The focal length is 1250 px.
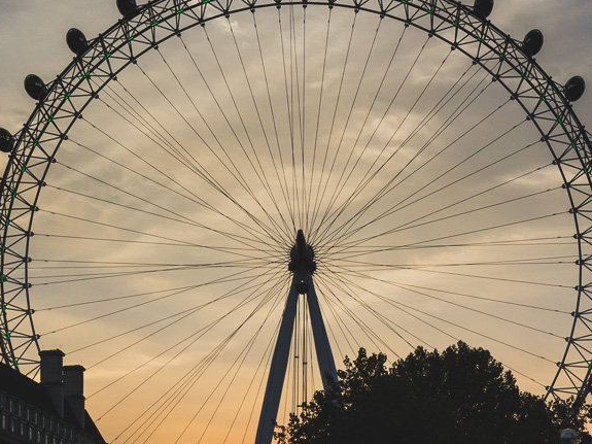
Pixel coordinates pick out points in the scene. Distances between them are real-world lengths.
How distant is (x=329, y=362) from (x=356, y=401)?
10.3 metres

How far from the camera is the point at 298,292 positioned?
61572 mm

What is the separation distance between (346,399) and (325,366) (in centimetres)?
1256

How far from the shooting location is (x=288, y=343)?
6072cm

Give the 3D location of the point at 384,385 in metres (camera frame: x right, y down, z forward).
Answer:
(4.97, 9.18, 70.51)

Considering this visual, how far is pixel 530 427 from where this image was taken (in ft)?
240

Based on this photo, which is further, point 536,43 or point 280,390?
point 536,43

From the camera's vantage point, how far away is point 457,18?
7014cm

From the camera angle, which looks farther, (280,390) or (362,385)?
(362,385)

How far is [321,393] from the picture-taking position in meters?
71.7

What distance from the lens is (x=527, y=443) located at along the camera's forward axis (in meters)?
72.1

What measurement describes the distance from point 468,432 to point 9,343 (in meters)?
26.3

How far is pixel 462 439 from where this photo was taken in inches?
2696

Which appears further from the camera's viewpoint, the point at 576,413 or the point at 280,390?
the point at 576,413

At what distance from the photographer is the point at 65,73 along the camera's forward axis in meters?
70.7

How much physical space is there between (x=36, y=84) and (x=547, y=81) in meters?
29.2

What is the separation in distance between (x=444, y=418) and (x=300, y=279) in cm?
1336

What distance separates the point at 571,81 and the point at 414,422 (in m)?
21.4

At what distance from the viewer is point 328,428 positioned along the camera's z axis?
2764 inches

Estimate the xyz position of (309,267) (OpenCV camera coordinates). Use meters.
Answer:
(0.66, 2.24, 62.06)

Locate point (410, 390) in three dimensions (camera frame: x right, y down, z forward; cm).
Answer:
(638, 942, 7021)
